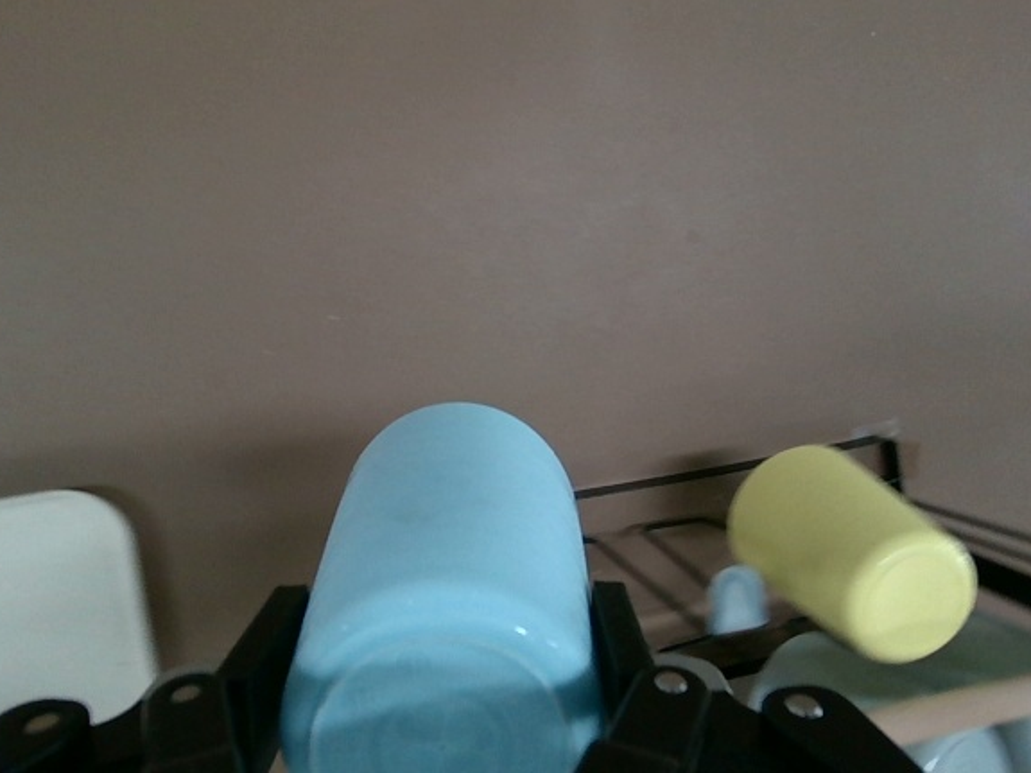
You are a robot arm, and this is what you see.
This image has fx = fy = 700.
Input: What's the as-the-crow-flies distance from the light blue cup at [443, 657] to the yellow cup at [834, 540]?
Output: ~23.1 centimeters
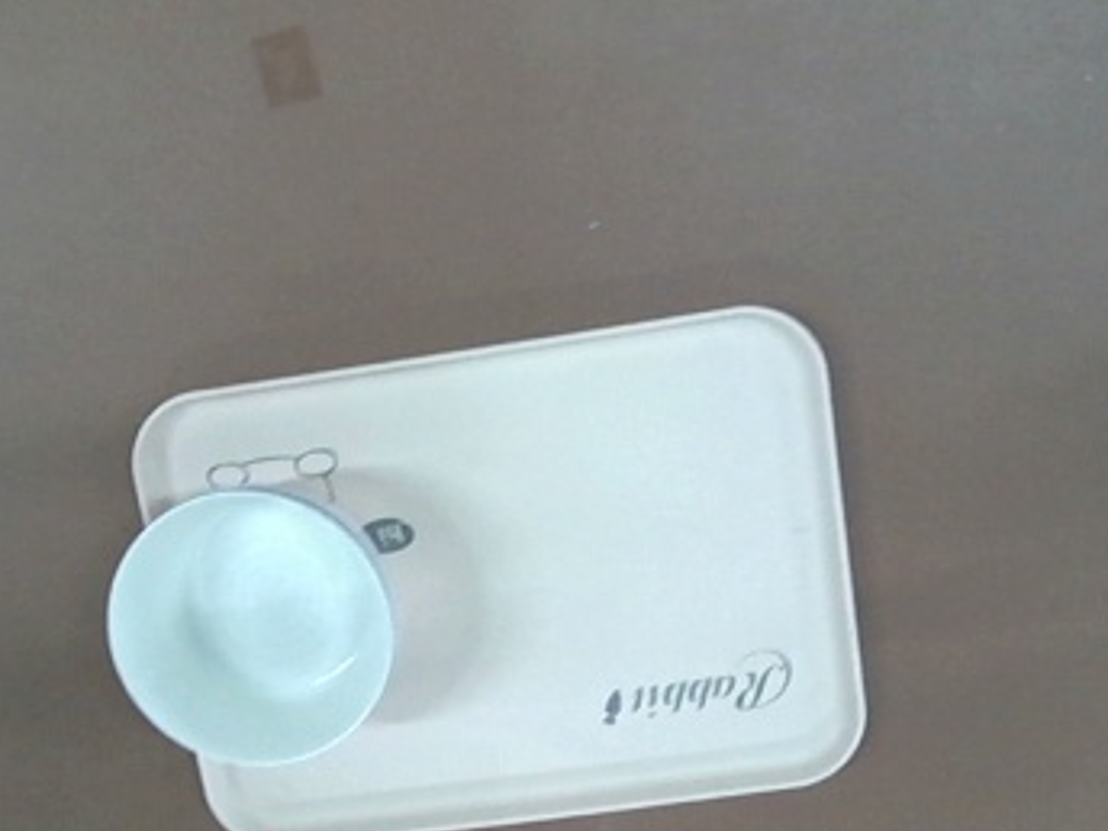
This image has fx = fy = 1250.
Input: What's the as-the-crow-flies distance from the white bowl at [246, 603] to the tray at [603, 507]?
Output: ~16.5 centimeters
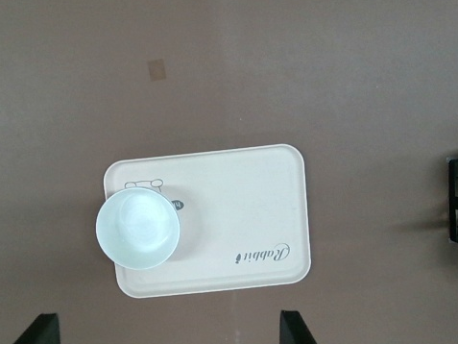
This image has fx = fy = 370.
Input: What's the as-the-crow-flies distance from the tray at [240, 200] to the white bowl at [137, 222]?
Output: ~16.1 centimeters
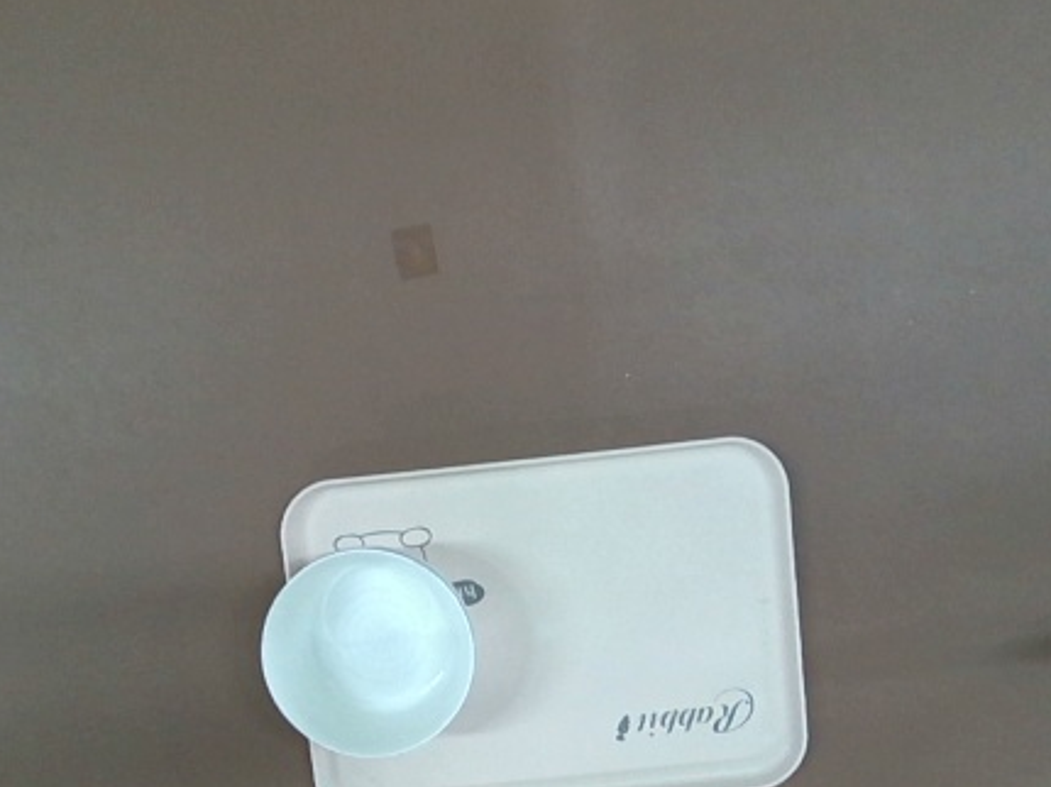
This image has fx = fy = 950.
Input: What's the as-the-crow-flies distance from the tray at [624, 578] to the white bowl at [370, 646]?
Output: ~15.9 centimeters
